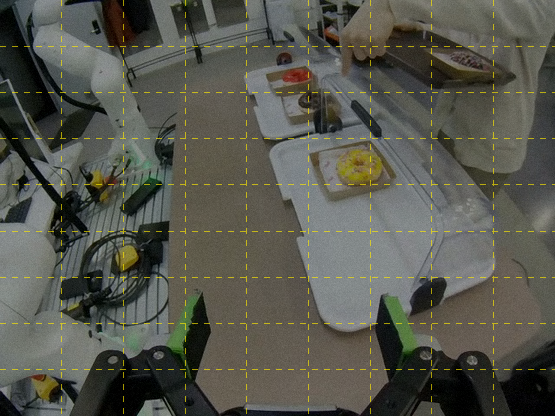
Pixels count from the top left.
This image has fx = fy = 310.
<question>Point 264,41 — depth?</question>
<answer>384.5 cm.</answer>
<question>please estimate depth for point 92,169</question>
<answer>109.6 cm.</answer>
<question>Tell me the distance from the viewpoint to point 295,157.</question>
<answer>69.0 cm.</answer>
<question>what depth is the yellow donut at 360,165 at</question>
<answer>60.5 cm.</answer>
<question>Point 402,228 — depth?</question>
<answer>52.4 cm.</answer>
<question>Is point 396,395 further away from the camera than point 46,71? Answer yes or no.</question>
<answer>No.</answer>
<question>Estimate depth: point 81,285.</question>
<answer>70.7 cm.</answer>
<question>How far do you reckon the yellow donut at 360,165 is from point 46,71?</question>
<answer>100.0 cm.</answer>
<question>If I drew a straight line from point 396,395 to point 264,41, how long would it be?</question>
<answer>449.3 cm.</answer>
